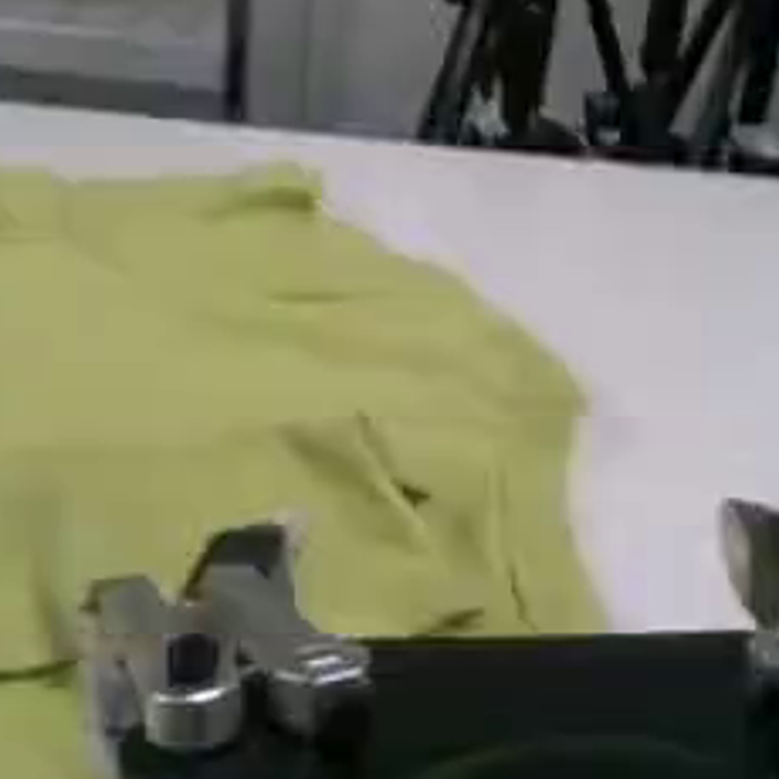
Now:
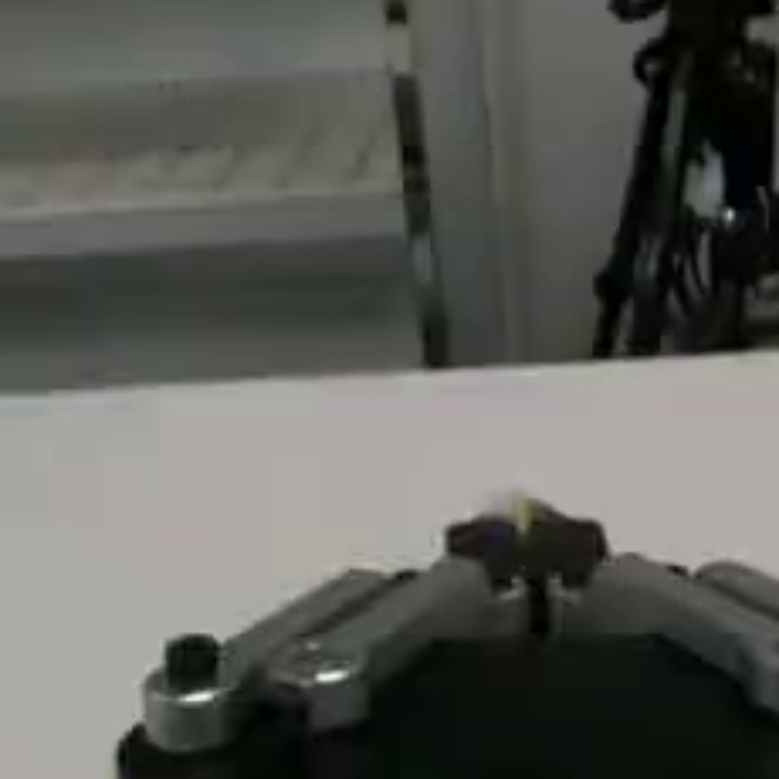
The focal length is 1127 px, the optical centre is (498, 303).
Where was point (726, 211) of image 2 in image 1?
[502, 128]
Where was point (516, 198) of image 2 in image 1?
[322, 113]
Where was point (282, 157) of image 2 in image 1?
[113, 14]
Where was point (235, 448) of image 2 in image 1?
[65, 143]
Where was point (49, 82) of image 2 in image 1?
out of view
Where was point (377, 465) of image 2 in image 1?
[179, 165]
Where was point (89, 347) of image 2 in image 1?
out of view
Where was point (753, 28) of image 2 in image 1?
out of view
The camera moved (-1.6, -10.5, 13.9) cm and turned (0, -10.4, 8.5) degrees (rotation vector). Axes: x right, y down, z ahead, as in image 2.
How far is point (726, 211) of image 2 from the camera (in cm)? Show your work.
In image 1: (502, 128)
Lens distortion: small
With the camera's turn undone = (502, 128) rotated by (0, 10.4, -8.5) degrees = (682, 111)
Parallax in y = 111 − 211 = -100 px
Pixels from centre = 111 − 303 = -192 px
Depth = (focal length × move down − pixels from centre × move ahead) / parallax = (1127 × (-10.5) − (-192) × 13.9) / (-100) = (-11833.5 − (-2668.8)) / (-100) = -9164.7 / (-100) = 91.6 cm
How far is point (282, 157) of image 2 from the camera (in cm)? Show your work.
In image 1: (113, 14)
Lens distortion: small
With the camera's turn undone = (113, 14) rotated by (0, 10.4, -8.5) degrees = (294, 70)
Parallax in y = 70 − 157 = -87 px
Pixels from centre = 70 − 303 = -233 px
Depth = (focal length × move down − pixels from centre × move ahead) / parallax = (1127 × (-10.5) − (-233) × 13.9) / (-87) = (-11833.5 − (-3238.7)) / (-87) = -8594.8 / (-87) = 98.8 cm
